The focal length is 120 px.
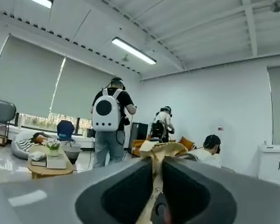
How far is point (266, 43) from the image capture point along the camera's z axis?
1.518 m

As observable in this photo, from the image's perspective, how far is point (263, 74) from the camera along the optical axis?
180.4cm

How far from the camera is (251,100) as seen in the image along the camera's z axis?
6.526 feet

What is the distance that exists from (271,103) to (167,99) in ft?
8.943

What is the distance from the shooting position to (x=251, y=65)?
6.528 ft

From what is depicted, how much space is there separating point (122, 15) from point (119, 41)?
1.543ft

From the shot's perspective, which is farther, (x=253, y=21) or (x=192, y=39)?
(x=192, y=39)

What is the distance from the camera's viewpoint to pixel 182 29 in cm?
190.8

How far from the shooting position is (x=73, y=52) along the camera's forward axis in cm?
311.4

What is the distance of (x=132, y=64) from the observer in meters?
3.917

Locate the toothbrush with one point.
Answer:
(147, 207)

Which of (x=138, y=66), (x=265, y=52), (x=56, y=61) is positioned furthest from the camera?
(x=138, y=66)

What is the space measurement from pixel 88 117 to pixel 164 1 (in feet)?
11.839

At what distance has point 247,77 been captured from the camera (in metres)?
2.069

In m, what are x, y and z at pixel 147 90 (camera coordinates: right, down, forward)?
(0.274, -0.785, 4.427)

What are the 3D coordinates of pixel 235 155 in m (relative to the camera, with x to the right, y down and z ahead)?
(1.979, 0.999, 2.126)

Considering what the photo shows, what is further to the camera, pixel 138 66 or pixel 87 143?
pixel 138 66

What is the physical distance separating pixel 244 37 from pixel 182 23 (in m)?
1.292
